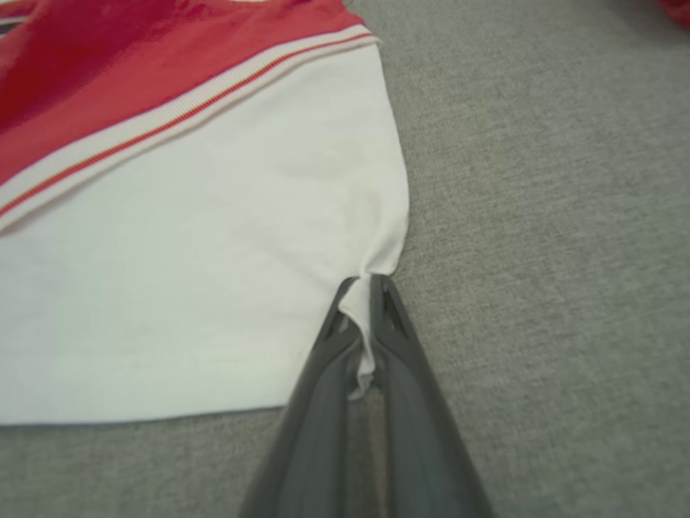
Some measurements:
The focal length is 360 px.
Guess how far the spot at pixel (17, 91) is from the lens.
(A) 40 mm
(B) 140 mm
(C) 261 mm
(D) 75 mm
(B)
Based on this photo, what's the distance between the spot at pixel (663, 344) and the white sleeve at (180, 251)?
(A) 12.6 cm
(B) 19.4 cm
(A)
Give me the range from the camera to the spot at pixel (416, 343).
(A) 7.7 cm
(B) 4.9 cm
(A)
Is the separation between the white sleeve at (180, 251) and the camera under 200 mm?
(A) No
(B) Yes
(B)
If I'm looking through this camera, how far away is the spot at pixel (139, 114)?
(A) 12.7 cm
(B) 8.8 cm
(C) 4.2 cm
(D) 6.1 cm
(A)
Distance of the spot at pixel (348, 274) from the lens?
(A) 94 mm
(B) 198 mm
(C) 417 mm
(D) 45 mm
(A)
